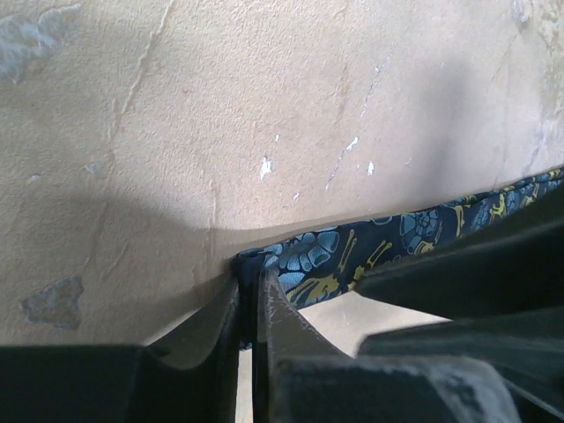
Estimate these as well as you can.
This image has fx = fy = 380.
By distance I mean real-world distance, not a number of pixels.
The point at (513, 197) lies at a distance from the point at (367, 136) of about 22.1 cm.
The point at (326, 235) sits 17.9 cm from the camera.
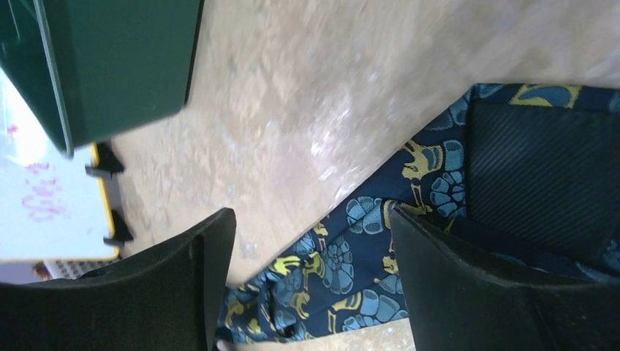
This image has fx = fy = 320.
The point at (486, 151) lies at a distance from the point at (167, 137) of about 26.7 cm.
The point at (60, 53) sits 14.5 cm from the camera.
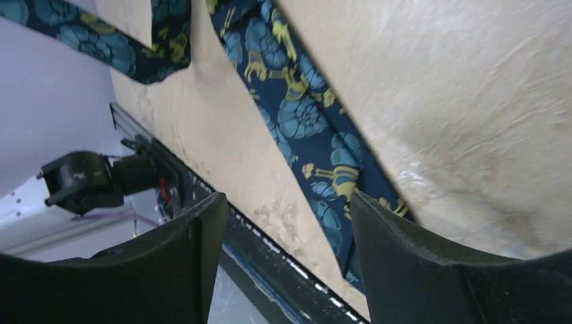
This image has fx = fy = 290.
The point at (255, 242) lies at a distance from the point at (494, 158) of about 24.6 cm.
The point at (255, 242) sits 32.1 cm from the camera.
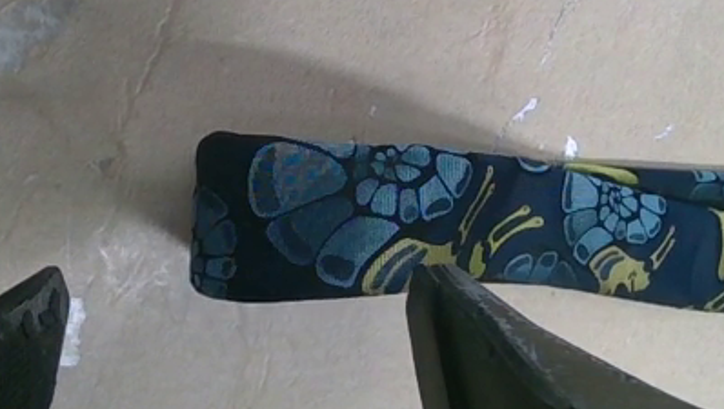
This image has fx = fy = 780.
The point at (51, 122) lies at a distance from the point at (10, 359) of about 6.7 cm.
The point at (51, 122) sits 16.5 cm from the camera.
